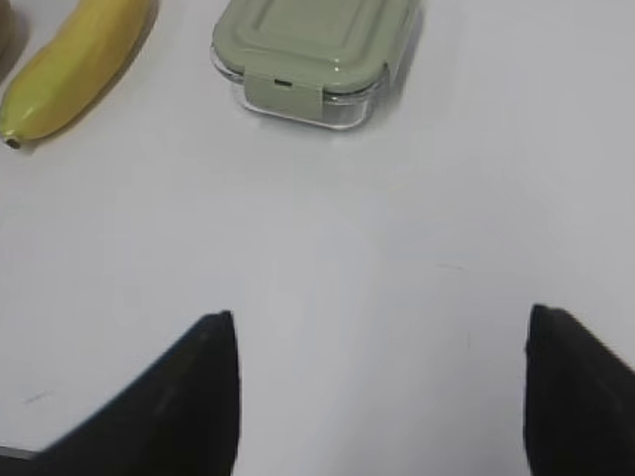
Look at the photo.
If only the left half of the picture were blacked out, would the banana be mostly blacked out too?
yes
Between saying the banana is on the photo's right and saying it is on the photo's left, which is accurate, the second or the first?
the second
